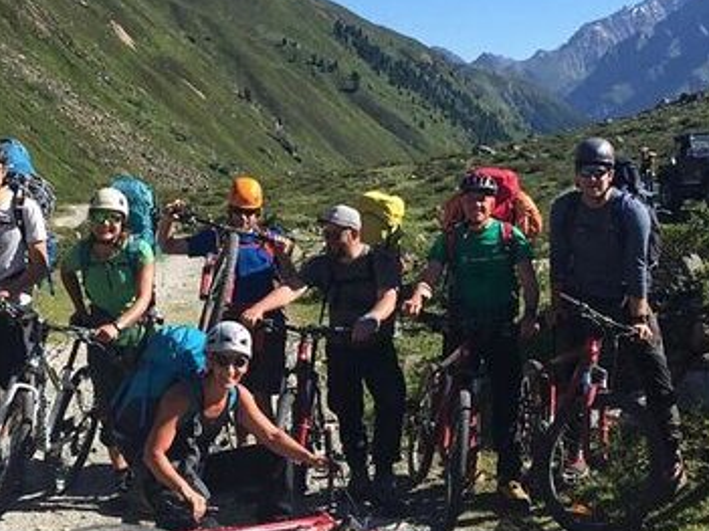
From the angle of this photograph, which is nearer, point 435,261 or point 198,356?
point 198,356

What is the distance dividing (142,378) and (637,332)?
3.86m

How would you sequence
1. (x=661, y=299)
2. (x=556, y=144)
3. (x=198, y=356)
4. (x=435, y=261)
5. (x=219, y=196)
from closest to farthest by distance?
(x=198, y=356) → (x=435, y=261) → (x=661, y=299) → (x=219, y=196) → (x=556, y=144)

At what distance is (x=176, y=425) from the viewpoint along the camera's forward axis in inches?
282

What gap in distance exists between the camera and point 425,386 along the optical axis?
31.4 feet

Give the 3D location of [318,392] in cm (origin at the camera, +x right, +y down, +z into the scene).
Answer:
(-32, 109, 874)

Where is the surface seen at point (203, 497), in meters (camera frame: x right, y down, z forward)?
(-1.08, 1.65, 7.23)

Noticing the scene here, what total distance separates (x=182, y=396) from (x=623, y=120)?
75132 mm

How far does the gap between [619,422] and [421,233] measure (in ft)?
66.4

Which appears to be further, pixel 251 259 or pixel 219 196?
pixel 219 196

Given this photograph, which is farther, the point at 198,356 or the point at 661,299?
the point at 661,299

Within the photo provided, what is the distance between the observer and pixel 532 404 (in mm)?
8899

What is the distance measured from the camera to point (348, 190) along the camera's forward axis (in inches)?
2109

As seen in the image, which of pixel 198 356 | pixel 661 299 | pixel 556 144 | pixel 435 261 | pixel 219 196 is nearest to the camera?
pixel 198 356

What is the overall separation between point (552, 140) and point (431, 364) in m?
64.0

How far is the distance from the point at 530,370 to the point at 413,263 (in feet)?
42.5

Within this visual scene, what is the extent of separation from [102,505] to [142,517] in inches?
30.6

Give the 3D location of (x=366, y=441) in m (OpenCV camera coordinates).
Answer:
(0.10, 1.59, 9.26)

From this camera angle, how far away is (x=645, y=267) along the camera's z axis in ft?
26.7

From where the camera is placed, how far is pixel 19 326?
8459 millimetres

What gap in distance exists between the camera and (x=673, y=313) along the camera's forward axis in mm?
10991

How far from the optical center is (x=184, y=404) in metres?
7.15

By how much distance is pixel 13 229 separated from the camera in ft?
27.6
